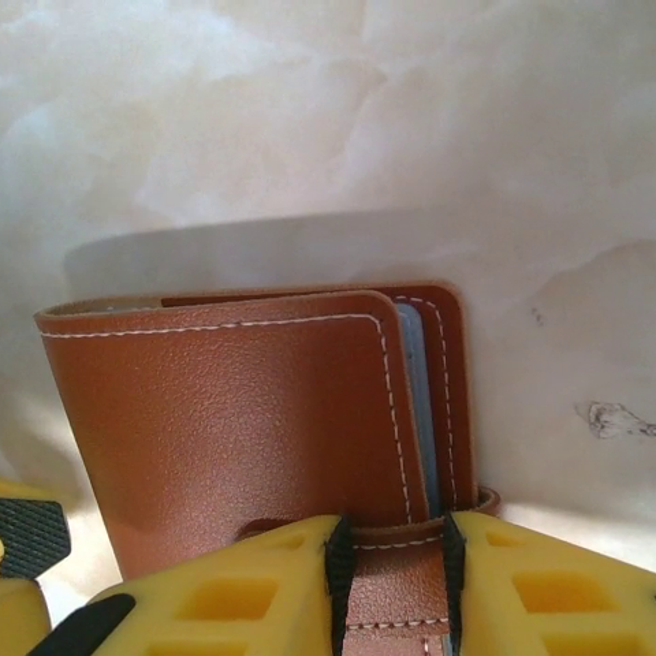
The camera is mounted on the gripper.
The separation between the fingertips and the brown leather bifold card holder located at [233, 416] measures 4 cm.
